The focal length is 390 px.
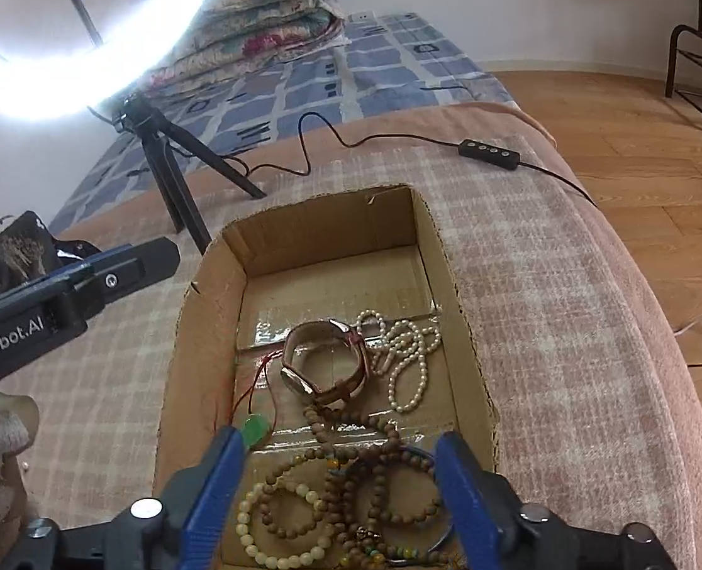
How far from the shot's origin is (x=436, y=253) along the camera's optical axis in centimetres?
25.0

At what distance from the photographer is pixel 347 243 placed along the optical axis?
32.0cm

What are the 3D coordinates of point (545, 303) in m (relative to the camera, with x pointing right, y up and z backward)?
(0.142, -0.010, -0.259)

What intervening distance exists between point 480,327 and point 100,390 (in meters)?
0.343

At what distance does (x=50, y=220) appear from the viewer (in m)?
0.737

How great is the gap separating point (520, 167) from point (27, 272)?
0.597 metres

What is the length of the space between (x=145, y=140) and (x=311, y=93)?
1.573ft

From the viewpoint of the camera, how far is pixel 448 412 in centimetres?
22.2

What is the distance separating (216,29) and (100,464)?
107.7 cm

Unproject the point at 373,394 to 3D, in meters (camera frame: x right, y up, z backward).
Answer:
(0.015, -0.071, -0.243)

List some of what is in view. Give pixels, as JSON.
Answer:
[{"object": "cardboard box", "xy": [445, 315]}]

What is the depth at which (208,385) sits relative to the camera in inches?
9.68

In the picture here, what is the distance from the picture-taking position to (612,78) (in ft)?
4.111

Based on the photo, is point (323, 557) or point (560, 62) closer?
point (323, 557)

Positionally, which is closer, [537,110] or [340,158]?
[340,158]

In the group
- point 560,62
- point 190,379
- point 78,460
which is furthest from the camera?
point 560,62

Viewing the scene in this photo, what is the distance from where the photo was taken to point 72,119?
2.685ft

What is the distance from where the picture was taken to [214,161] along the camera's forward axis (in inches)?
15.21
